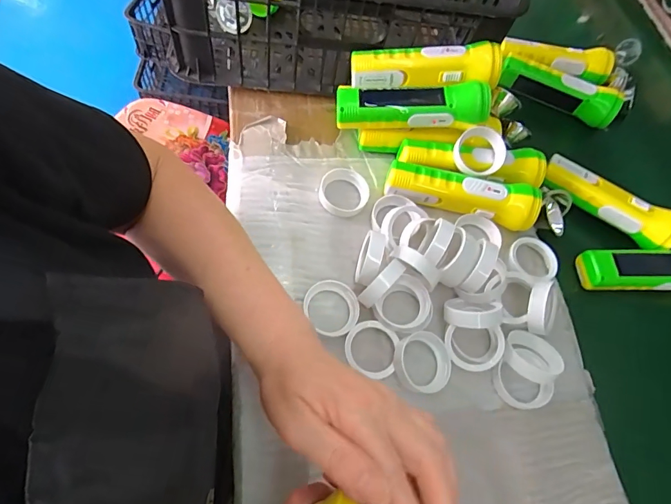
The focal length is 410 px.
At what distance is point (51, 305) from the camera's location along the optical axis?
179 millimetres

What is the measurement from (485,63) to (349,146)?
0.552ft

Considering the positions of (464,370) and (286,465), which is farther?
(464,370)

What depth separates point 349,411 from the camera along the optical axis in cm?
23.6

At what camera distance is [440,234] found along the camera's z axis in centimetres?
38.1

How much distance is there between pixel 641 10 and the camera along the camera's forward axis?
2.129 feet

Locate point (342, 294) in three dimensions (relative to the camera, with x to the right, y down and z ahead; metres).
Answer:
(0.007, 0.041, 0.401)

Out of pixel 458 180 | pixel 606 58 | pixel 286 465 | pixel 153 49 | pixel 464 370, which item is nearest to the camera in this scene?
pixel 286 465

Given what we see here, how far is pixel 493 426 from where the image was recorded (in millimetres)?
363

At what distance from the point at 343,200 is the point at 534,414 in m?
0.277

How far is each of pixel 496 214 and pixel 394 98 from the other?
6.60 inches

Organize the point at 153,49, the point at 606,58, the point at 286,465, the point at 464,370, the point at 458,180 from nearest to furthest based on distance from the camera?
the point at 286,465 < the point at 464,370 < the point at 458,180 < the point at 606,58 < the point at 153,49

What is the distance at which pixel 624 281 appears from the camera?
1.388ft

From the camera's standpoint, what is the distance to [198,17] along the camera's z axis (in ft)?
1.376

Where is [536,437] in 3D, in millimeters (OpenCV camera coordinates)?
(177, 163, 362)

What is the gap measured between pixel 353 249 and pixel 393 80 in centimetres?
19.4

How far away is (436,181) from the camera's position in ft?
1.403

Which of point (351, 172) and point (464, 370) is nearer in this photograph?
point (464, 370)

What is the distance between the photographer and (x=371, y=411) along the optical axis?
0.774ft

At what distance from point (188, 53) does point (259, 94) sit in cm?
8.8

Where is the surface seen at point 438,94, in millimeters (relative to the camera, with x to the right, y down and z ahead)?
(111, -170, 445)

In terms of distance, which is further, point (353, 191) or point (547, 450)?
point (353, 191)

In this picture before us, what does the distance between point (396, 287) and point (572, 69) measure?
390 millimetres
